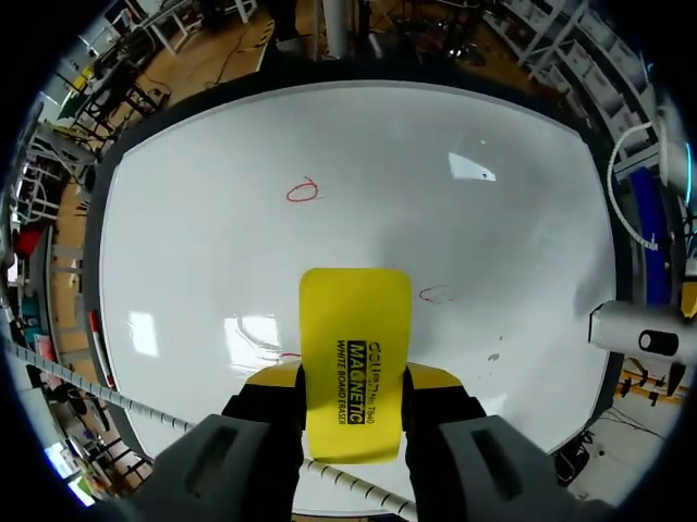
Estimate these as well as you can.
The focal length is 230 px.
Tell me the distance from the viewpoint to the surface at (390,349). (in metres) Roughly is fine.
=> About 0.09 metres.
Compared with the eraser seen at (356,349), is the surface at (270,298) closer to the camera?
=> No
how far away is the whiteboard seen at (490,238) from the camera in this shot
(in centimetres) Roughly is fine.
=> It's roughly 20 centimetres from the lens.
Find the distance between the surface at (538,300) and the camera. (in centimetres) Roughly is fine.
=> That's 20 centimetres.
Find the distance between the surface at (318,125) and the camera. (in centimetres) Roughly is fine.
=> Approximately 21 centimetres.
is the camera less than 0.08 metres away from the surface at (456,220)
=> No
